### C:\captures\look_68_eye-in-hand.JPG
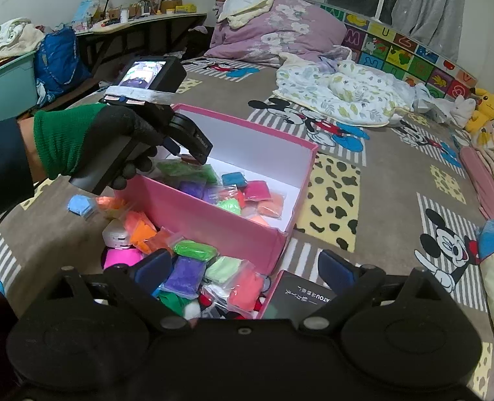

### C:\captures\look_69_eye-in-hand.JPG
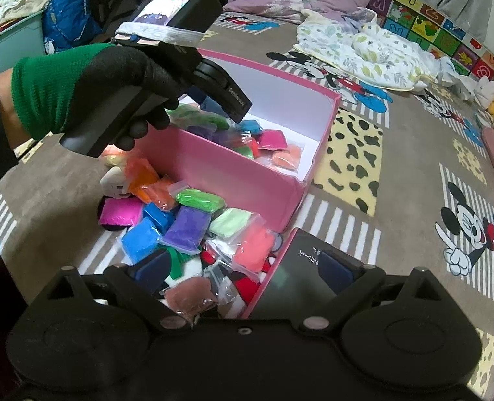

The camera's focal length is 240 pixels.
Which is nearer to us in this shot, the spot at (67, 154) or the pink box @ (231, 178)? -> The pink box @ (231, 178)
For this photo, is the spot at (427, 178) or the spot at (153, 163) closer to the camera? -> The spot at (153, 163)
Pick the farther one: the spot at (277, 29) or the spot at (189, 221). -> The spot at (277, 29)
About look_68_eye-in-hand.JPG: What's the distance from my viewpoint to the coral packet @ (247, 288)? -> 29.0 cm
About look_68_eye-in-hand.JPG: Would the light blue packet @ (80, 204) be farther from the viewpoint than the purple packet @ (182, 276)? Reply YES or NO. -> YES
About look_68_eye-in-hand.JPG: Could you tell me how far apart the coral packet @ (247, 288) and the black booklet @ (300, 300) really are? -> 6.9 cm
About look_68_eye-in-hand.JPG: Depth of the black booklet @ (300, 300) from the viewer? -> 28.0 cm
